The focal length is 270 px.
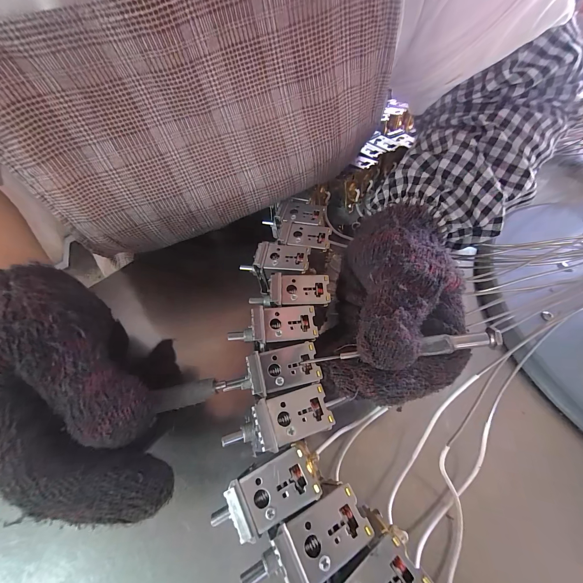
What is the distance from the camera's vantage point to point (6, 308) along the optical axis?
124 mm

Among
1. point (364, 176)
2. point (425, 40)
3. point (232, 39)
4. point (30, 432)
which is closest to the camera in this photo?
point (30, 432)

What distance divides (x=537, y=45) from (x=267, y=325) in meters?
0.26

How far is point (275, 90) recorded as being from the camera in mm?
170

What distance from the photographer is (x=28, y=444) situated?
0.11m

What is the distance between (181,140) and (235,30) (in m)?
0.07

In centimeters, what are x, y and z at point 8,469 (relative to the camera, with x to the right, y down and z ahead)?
(-10.6, 6.6, 10.2)

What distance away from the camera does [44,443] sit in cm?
11.0

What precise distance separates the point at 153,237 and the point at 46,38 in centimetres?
11.3

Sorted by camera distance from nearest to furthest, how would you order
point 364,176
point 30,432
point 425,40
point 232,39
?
point 30,432 → point 232,39 → point 425,40 → point 364,176

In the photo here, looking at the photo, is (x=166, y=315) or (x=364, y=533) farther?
(x=166, y=315)

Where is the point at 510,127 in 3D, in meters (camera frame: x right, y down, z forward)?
(0.161, -0.120, 0.201)

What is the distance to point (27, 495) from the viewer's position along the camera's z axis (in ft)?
0.34

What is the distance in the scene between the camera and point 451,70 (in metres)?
0.20

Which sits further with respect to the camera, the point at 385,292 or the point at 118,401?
the point at 385,292

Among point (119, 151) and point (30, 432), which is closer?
point (30, 432)

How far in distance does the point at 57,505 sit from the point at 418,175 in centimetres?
25.8

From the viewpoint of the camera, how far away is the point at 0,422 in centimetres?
10.8

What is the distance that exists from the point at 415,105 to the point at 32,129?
0.27m

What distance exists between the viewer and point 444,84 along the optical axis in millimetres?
212

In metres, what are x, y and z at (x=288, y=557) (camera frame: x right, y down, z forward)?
(-0.001, 0.100, 0.103)

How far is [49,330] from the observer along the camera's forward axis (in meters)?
0.12

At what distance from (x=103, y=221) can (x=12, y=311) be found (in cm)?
8.2
